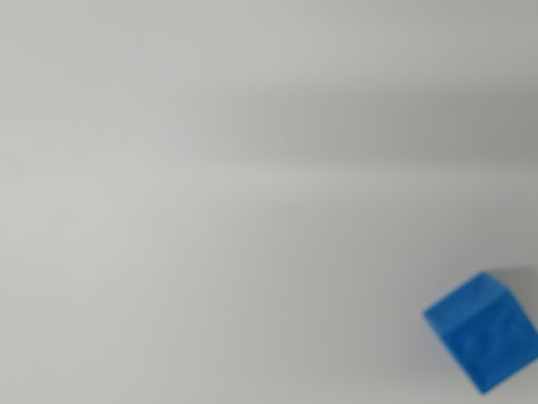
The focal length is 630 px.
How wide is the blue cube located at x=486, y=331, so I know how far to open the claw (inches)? 2.2 inches
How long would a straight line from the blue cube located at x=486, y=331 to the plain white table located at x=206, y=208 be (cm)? 21.0 centimeters
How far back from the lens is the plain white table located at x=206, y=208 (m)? 0.445 meters
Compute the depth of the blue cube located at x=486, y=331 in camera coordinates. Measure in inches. 16.5 inches
